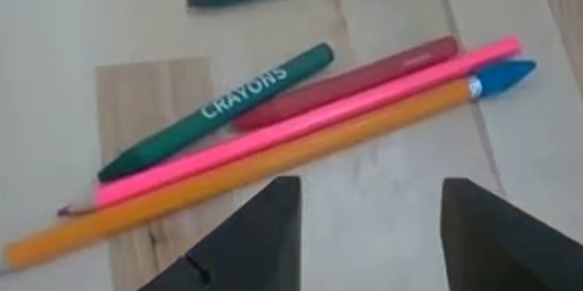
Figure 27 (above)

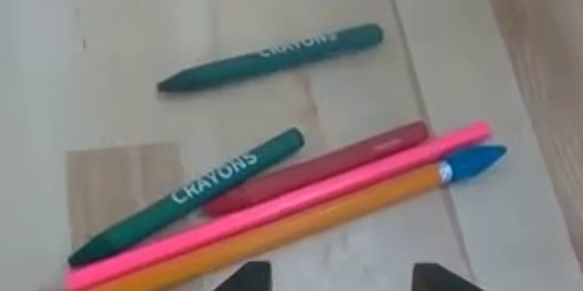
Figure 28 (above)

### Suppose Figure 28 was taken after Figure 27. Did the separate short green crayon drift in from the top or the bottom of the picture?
the top

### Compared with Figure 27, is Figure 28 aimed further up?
yes

